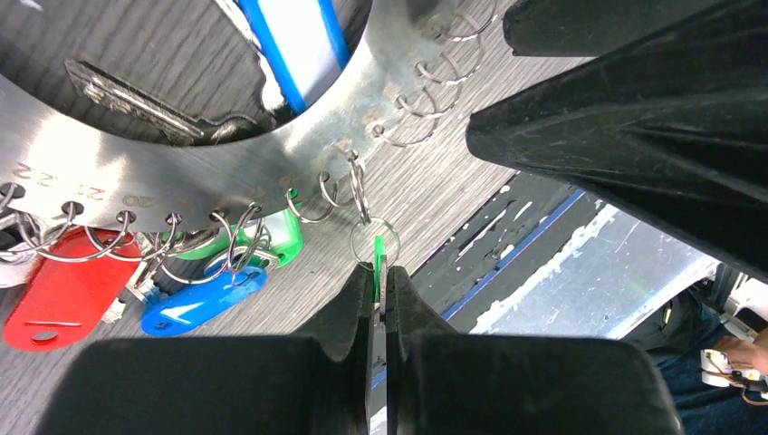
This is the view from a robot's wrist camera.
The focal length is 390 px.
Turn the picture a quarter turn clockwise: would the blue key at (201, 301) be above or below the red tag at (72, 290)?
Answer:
Below
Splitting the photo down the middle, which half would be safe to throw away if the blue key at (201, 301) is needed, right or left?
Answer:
Right
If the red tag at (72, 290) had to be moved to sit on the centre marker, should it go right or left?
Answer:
Right
